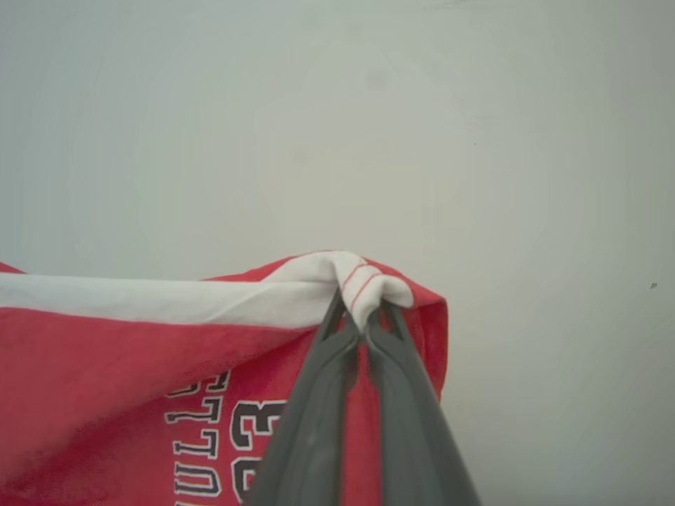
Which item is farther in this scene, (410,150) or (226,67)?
(226,67)

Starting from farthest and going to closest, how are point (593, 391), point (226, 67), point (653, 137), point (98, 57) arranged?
point (98, 57) > point (226, 67) > point (593, 391) > point (653, 137)

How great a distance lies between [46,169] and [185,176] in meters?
0.225

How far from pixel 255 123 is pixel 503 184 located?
290 millimetres

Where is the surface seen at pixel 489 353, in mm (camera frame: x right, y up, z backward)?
(174, -116, -382)

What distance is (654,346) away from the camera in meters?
0.331

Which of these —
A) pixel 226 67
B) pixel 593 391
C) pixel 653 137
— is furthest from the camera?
pixel 226 67

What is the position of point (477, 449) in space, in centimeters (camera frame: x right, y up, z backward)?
(17.2, -24.3, -40.9)

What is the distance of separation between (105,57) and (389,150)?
0.386 m

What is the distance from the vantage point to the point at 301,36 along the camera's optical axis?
385mm

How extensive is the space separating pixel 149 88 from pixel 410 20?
1.067ft

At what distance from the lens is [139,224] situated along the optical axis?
1.579ft

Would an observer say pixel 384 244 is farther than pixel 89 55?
No

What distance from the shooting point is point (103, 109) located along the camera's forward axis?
470 mm

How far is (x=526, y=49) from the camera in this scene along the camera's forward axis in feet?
1.118

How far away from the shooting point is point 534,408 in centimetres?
38.0

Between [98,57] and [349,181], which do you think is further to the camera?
[98,57]

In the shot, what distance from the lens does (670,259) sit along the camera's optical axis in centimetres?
31.4

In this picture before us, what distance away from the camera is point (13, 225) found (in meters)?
0.546

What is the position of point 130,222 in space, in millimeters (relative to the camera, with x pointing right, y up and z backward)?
(-273, 41, -485)

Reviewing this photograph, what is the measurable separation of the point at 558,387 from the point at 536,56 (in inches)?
14.37

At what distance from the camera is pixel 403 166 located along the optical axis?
14.78 inches

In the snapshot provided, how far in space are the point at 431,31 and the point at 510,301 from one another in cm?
30.3
